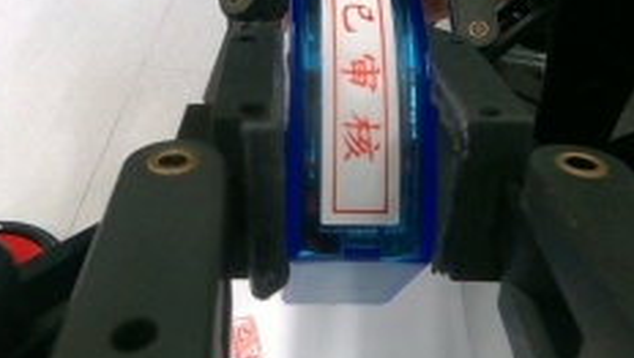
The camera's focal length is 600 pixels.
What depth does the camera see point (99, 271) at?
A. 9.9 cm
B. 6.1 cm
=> B.
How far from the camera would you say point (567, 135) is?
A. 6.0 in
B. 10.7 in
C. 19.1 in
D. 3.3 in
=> C.
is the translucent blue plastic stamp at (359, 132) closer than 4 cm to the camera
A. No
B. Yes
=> A.
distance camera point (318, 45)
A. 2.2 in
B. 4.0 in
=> B.
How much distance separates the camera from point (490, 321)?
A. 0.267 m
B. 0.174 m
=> A.
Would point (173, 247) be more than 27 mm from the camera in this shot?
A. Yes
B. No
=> A.
